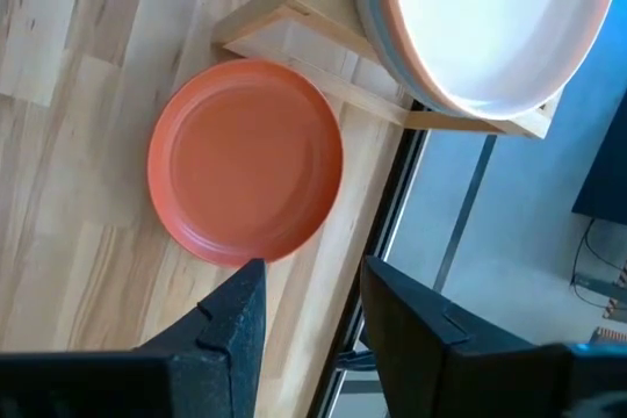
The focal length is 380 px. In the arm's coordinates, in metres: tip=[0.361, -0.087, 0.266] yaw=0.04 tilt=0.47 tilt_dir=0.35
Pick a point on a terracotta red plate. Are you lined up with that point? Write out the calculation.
Terracotta red plate: at (246, 155)
Spot straight below the gripper: (168, 172)
Gap right in the picture ~ 0.078 m
Gap up in the picture ~ 0.012 m
Picture right, in the arm's axes = (cos(yaw), sin(yaw)) = (cos(0.04), sin(0.04)) = (0.999, 0.040)
Picture up, in the arm's axes = (-sin(yaw), cos(yaw)) = (-0.040, 0.999)
Move = gap right * picture right + gap up * picture up = 0.078 * (0.999, 0.040) + 0.012 * (-0.040, 0.999) = (0.077, 0.015) m
Goal = tip + move = (0.361, -0.087) + (0.077, 0.015) = (0.438, -0.072) m
Distance to move = sqrt(0.077**2 + 0.015**2) = 0.078 m
Lined up (within 0.02 m)? 0.078 >= 0.02, so no
